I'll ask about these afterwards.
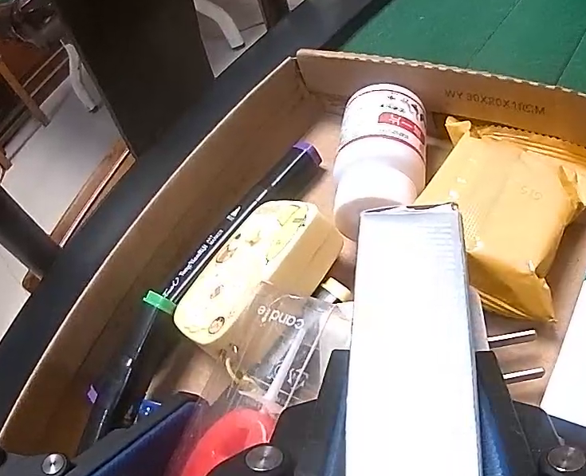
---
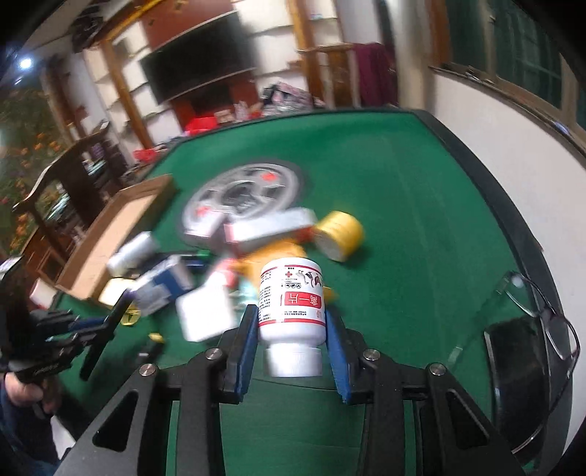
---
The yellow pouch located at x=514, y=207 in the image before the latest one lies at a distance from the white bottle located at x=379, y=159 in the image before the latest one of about 5.0 cm.
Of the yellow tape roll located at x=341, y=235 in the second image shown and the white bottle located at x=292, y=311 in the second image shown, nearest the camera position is the white bottle.
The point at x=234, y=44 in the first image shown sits 194.2 cm from the camera.
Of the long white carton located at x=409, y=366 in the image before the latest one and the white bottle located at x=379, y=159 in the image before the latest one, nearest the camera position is the long white carton.
